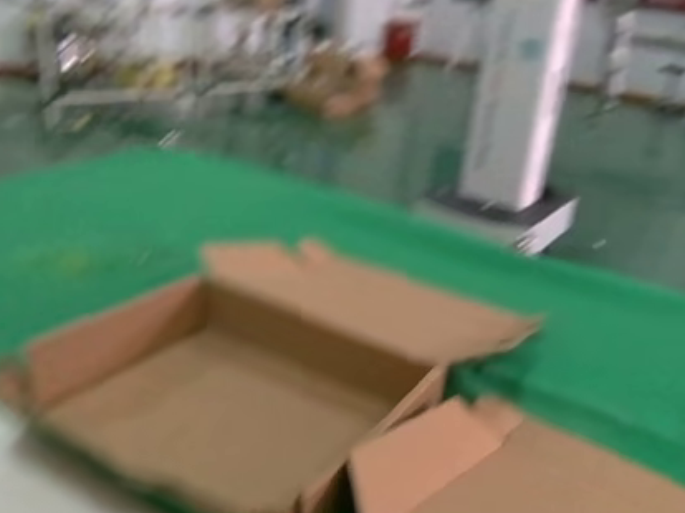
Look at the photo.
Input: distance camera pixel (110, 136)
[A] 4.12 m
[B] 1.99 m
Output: A
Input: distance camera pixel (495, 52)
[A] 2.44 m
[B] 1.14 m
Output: A
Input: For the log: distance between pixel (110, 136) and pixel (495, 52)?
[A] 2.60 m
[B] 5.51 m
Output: A
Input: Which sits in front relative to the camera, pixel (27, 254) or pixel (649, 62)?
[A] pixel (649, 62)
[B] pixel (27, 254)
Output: B
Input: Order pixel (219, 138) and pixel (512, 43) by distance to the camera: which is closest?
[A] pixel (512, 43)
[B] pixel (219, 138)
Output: A
